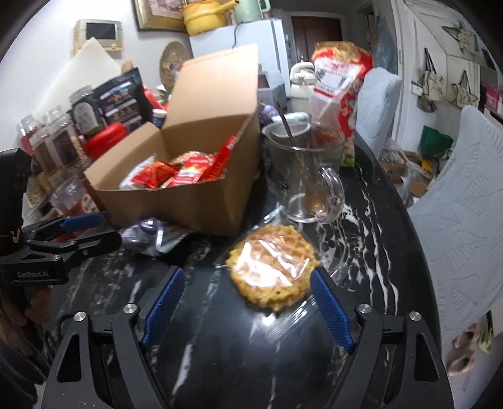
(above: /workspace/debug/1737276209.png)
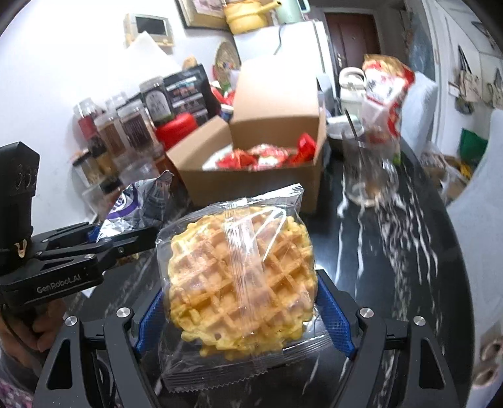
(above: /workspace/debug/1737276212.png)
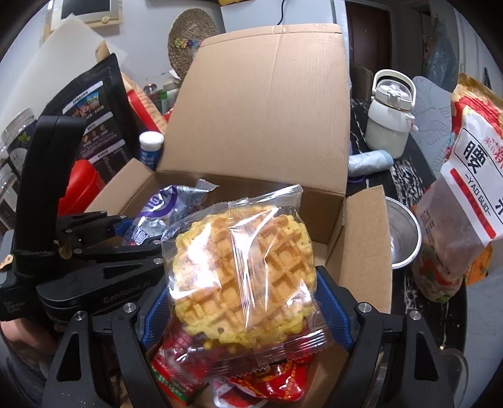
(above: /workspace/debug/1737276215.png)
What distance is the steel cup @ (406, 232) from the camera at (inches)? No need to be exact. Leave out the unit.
7
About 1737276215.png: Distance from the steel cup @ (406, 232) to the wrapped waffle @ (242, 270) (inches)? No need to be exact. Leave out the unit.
8
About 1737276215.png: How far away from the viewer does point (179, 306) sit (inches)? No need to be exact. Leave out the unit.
3
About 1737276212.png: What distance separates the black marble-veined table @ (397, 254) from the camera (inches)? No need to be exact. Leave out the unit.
8
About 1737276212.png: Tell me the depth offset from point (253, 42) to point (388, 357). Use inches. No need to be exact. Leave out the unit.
-29
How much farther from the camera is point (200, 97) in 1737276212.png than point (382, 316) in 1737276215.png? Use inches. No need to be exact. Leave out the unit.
16
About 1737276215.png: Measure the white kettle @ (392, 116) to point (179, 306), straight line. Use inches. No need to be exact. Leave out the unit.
16
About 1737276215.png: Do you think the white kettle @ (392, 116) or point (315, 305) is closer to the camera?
point (315, 305)
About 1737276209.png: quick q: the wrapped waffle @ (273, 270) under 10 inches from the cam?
yes
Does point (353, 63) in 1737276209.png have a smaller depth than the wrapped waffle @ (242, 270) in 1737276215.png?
no
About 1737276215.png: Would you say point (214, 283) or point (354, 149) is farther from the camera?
point (354, 149)
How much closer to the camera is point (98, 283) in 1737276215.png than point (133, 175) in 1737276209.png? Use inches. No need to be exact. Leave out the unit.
8
